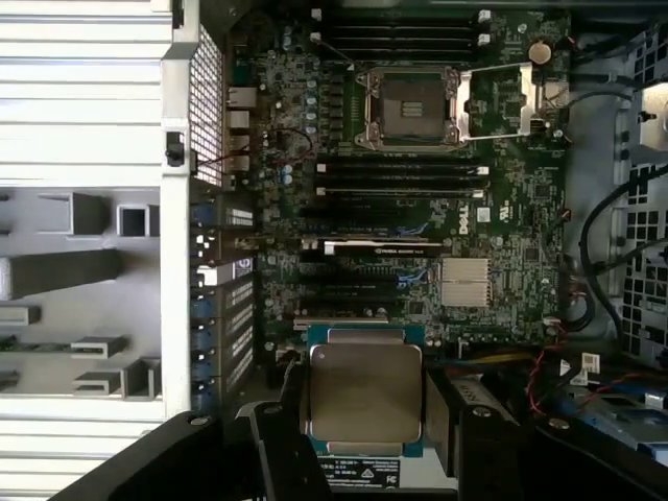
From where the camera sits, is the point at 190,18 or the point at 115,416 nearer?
the point at 190,18

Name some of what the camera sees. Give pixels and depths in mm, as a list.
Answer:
- cpu (362, 392): 158 mm

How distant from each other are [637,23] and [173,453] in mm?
507

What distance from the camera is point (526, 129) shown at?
1.130 feet

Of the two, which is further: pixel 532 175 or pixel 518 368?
pixel 532 175

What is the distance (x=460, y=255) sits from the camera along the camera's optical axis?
38.3 cm

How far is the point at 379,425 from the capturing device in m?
0.159

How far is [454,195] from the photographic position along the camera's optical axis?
37.8cm

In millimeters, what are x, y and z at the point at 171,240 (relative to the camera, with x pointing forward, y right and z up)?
(235, -93, 9)

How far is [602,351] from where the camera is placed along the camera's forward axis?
1.290ft

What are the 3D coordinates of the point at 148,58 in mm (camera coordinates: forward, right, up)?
(398, -182, 192)

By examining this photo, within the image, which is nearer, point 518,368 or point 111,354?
point 518,368

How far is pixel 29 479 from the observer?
16.90 inches

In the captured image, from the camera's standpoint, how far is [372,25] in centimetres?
37.2

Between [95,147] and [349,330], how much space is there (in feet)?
1.209

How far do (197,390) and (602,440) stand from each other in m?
0.228

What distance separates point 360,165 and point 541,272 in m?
0.196

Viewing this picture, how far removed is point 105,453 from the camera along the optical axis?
42.7 centimetres
